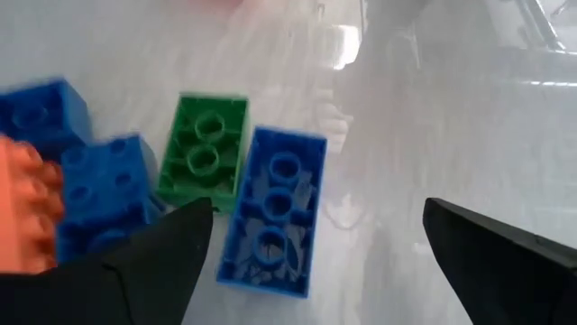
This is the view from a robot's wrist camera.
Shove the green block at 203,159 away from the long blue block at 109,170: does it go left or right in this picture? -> Right.
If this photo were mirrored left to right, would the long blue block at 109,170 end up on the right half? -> Yes.
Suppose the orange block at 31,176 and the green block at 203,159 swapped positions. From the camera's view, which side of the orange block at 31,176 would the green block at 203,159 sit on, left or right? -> Left.
